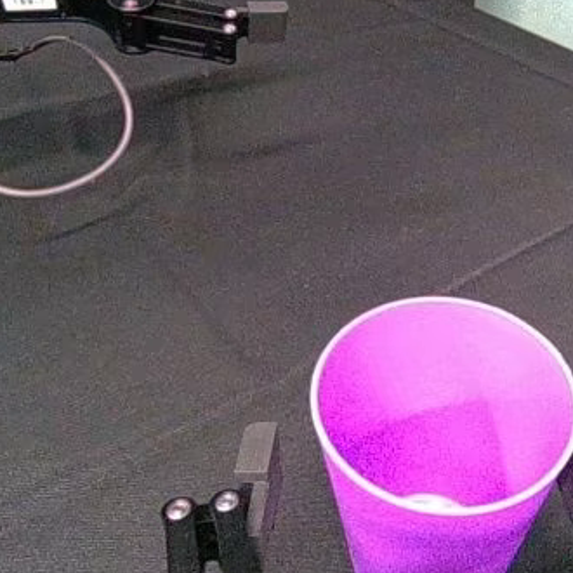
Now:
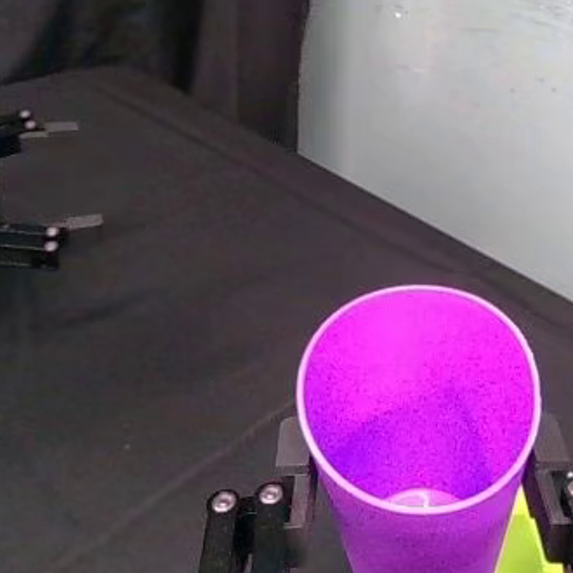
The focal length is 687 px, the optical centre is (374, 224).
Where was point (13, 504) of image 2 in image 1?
[175, 333]
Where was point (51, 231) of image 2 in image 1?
[229, 13]
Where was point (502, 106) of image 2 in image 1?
out of view
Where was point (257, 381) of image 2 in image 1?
[459, 231]
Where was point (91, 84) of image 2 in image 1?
out of view
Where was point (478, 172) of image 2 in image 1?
out of view
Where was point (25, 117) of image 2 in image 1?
out of view
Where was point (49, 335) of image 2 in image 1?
[215, 168]
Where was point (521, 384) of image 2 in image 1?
moved
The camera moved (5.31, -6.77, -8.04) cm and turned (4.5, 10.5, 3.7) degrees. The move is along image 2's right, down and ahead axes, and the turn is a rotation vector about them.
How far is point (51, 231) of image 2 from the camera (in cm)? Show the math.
Match in image 1: (229, 13)
Lens distortion: small
Corrected for the turn = (229, 13) rotated by (-4.5, -10.5, -3.7) degrees = (83, 74)
Parallax in y = 74 − 231 = -157 px
Pixels from centre = 74 − 224 = -150 px
Depth = (focal length × move down − pixels from centre × move ahead) / parallax = (687 × (-6.77) − (-150) × (-8.04)) / (-157) = (-4650.99 − 1206) / (-157) = -5856.99 / (-157) = 37.3 cm
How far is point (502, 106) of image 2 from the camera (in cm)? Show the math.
Match in image 1: out of view, so can't triangulate
Depth by eye ≈ 80.8 cm
